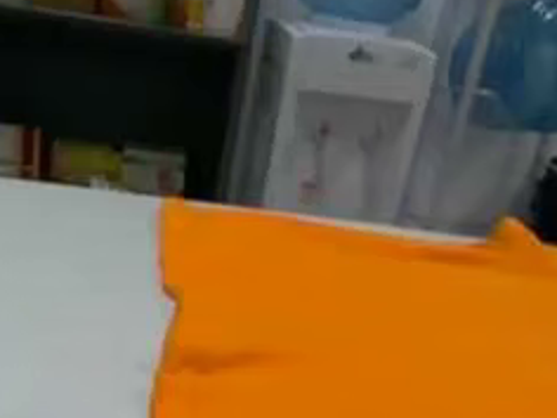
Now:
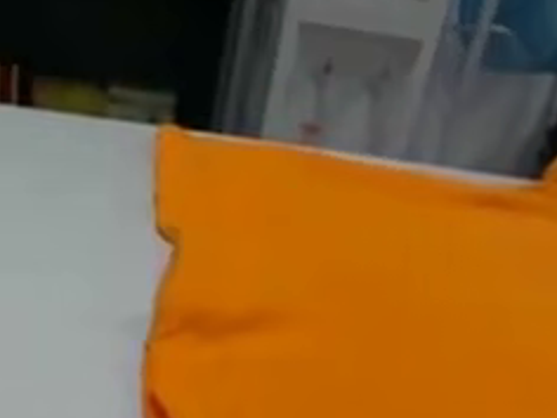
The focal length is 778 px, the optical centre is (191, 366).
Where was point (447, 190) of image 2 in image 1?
[411, 249]
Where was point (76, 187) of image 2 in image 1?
[96, 253]
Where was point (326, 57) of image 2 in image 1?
[323, 120]
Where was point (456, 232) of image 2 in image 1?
[414, 286]
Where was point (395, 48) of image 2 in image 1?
[386, 111]
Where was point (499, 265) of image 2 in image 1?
[446, 314]
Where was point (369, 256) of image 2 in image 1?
[336, 307]
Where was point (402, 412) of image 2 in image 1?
out of view
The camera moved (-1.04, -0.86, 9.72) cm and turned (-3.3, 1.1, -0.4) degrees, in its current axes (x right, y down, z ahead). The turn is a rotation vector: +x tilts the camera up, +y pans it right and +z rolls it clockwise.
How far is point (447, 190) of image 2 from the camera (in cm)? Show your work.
Same point in image 1: (411, 249)
Lens distortion: small
Corrected for the turn = (411, 249) rotated by (3.3, -1.1, 0.4) degrees = (398, 205)
Disparity in x = 398 − 447 = -49 px
Pixels from centre = 398 − 191 = 207 px
Depth = (focal length × move right − pixels from centre × move ahead) / disparity = (778 × (-1.04) − 207 × 9.72) / (-49) = (-809.12 − 2012.04) / (-49) = -2821.16 / (-49) = 57.6 cm
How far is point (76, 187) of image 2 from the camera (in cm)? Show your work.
Same point in image 1: (96, 253)
Lens distortion: small
Corrected for the turn = (96, 253) rotated by (3.3, -1.1, 0.4) degrees = (81, 206)
Disparity in y = 206 − 187 = 19 px
Pixels from centre = 206 − 366 = -160 px
Depth = (focal length × move down − pixels from centre × move ahead) / disparity = (778 × (-0.86) − (-160) × 9.72) / 19 = (-669.08 − (-1555.2)) / 19 = 886.12 / 19 = 46.6 cm
